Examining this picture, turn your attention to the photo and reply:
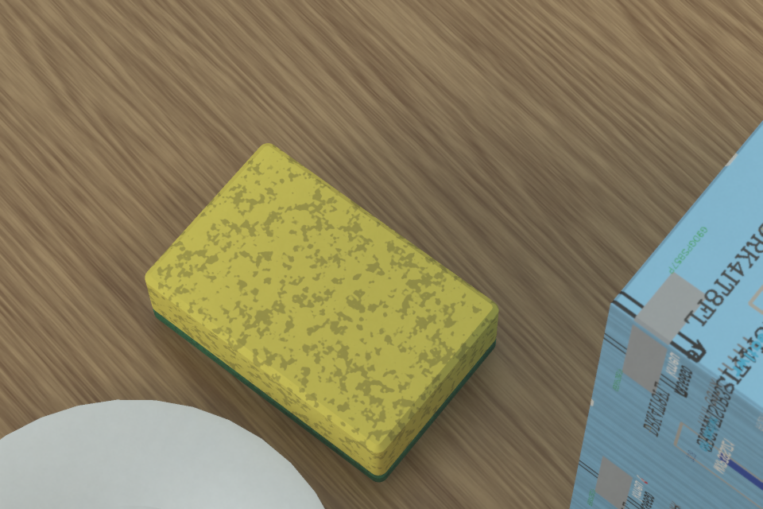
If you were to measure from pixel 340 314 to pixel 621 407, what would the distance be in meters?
0.159

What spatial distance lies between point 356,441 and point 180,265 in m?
0.082

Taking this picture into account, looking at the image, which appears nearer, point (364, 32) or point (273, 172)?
point (273, 172)

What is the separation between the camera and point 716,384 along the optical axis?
546 mm

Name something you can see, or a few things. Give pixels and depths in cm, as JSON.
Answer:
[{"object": "sponge", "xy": [323, 311], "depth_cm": 73.9}]

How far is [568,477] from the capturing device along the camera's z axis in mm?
749

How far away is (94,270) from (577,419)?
0.557 ft

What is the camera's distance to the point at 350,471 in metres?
0.751

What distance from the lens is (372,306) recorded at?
73.9 cm

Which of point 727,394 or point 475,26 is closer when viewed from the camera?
point 727,394

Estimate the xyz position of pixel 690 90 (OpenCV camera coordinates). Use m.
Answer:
(0.108, -0.057, 0.806)

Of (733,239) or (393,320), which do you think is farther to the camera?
(393,320)

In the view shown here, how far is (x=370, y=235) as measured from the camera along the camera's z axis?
0.750 metres

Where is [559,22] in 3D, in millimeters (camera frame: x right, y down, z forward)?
(63, -82, 818)

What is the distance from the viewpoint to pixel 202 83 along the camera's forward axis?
81.0 centimetres

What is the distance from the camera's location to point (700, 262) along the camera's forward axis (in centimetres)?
55.5

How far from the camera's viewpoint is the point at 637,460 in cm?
62.3

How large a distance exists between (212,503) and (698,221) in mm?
238
